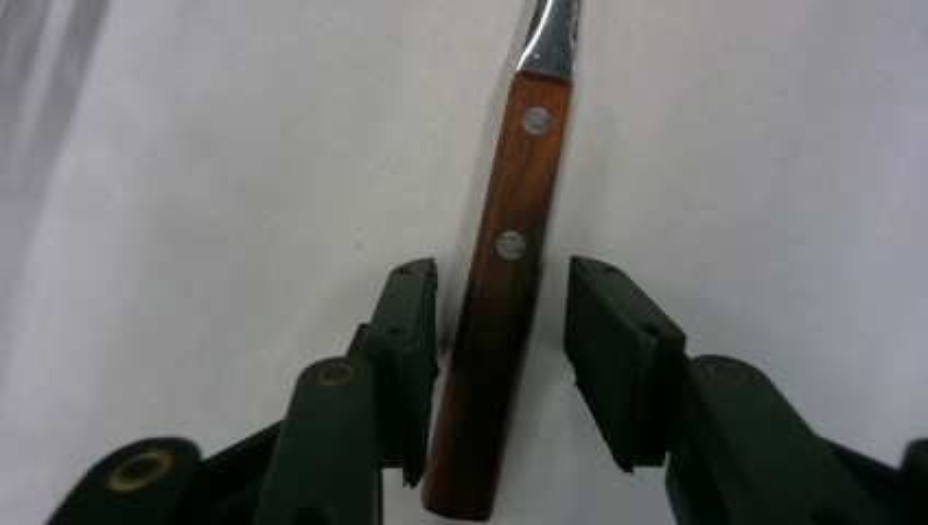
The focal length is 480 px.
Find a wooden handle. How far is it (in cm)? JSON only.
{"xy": [469, 442], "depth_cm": 10.4}
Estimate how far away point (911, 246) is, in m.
0.108
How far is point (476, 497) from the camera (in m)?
0.104
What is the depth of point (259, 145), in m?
0.113
